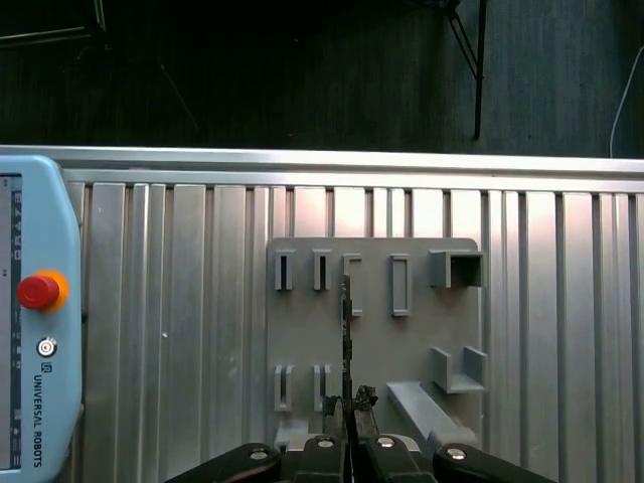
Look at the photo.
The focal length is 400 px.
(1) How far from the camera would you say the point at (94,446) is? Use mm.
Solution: 380 mm
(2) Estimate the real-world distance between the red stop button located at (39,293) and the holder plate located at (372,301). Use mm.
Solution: 293 mm
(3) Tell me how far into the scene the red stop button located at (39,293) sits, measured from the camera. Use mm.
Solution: 332 mm
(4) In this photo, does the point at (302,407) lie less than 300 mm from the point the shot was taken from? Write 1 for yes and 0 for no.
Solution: 0
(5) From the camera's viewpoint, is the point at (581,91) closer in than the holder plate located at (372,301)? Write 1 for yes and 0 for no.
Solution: 0
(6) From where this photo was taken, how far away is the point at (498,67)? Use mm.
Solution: 1280 mm
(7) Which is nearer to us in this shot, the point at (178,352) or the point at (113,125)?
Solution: The point at (178,352)
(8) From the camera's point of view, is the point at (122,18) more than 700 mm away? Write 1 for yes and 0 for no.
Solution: 1
